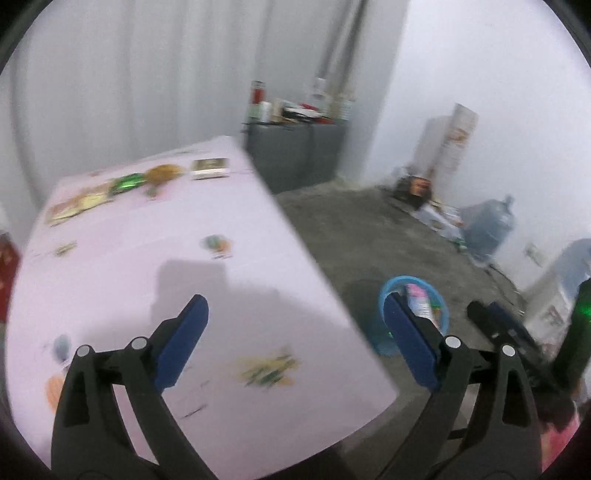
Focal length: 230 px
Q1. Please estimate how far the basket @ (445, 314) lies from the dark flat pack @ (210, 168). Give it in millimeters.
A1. 763 millimeters

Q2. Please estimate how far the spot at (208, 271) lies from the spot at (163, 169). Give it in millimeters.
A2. 273 millimeters

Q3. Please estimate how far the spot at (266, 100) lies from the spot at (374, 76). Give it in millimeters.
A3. 631 millimeters

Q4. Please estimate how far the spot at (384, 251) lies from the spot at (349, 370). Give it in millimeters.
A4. 911 millimeters

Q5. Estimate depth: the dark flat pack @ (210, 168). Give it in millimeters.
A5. 434 millimeters

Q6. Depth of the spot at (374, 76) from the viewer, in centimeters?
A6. 100.2 centimeters

